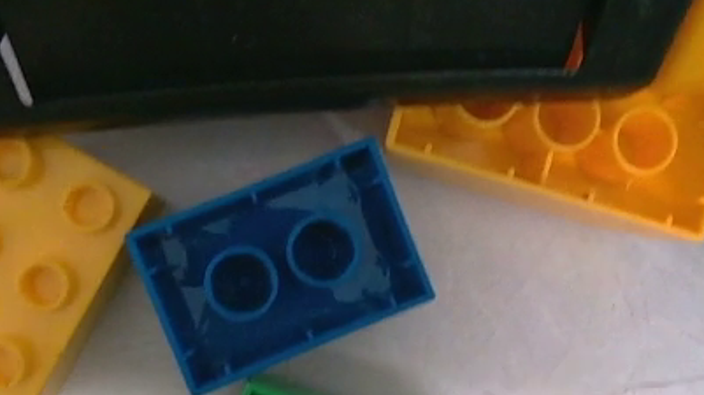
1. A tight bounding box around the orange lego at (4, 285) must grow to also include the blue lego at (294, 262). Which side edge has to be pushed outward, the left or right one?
Right.
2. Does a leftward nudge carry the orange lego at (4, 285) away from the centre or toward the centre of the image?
Away from the centre.
